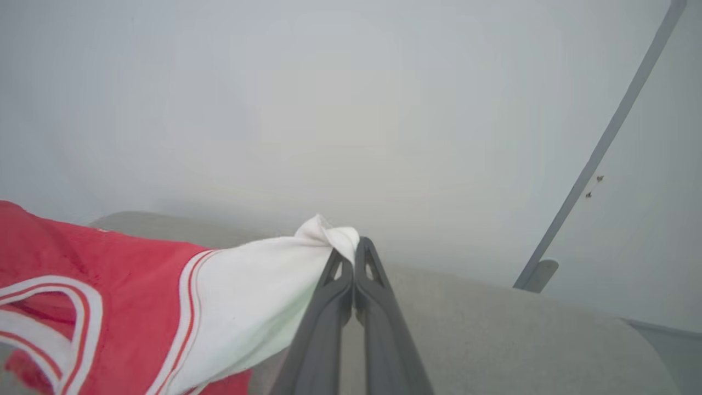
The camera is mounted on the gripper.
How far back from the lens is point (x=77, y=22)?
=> The distance from the camera to point (x=77, y=22) is 47.1 centimeters.
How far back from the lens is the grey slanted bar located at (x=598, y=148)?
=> The distance from the camera to the grey slanted bar located at (x=598, y=148) is 40.9 centimeters.
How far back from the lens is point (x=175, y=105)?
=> The distance from the camera to point (x=175, y=105) is 52.9 centimeters.
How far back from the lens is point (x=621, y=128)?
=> The distance from the camera to point (x=621, y=128) is 38.8 centimeters.
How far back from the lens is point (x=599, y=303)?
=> The distance from the camera to point (x=599, y=303) is 62.3 centimeters.
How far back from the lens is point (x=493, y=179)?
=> The distance from the camera to point (x=493, y=179) is 47.2 centimeters.
